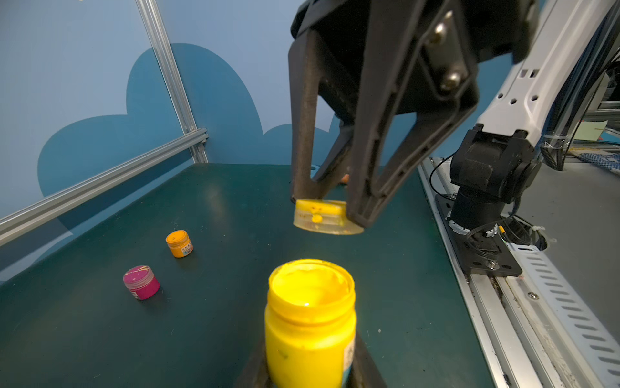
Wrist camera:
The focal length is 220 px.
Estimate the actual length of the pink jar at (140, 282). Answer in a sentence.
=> The actual length of the pink jar at (140, 282) is close to 43 mm.
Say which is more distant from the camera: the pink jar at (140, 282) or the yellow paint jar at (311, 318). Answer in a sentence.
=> Between the yellow paint jar at (311, 318) and the pink jar at (140, 282), the one that lies farther from the camera is the pink jar.
